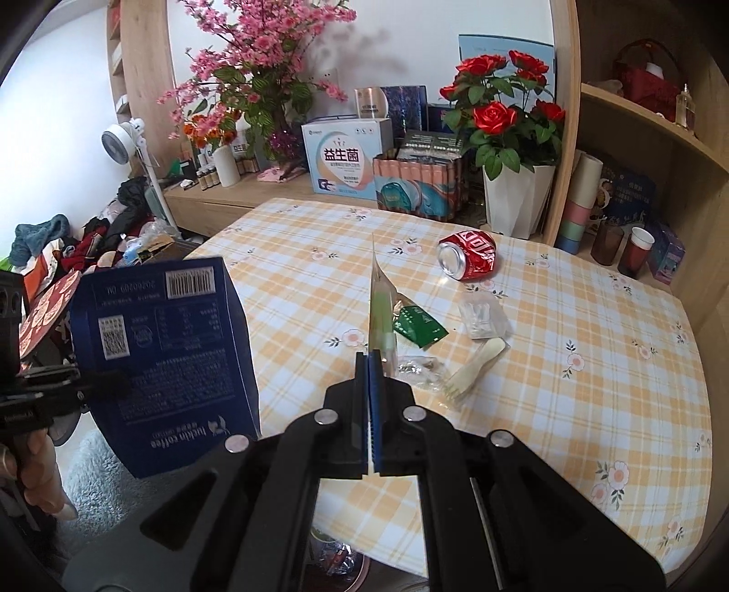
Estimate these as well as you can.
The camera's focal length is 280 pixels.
I'm trying to tell which is farther from the camera, the point at (212, 339) or the point at (406, 487). The point at (406, 487)
Find the depth of the point at (479, 68). 34.3 centimeters
The point at (553, 283) further away than the point at (206, 323)? Yes
Depth of the point at (449, 309) from the viewer? 40.2 centimeters
